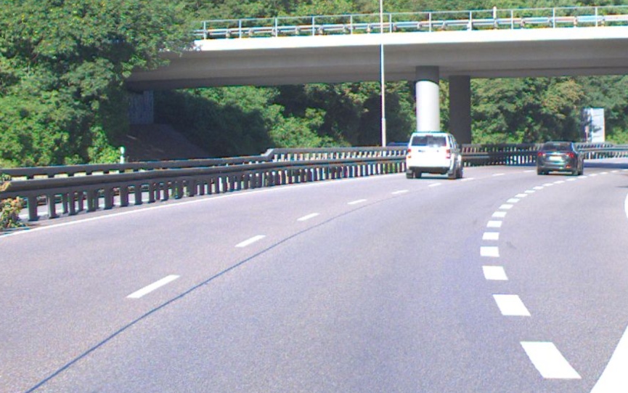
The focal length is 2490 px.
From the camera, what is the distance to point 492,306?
20863mm

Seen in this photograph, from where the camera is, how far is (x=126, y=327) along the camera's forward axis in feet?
58.5

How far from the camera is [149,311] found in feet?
64.0

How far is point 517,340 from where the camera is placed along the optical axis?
17.7 m

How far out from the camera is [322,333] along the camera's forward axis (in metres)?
17.6

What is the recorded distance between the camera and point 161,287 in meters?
22.1

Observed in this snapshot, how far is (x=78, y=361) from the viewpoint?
15.2m
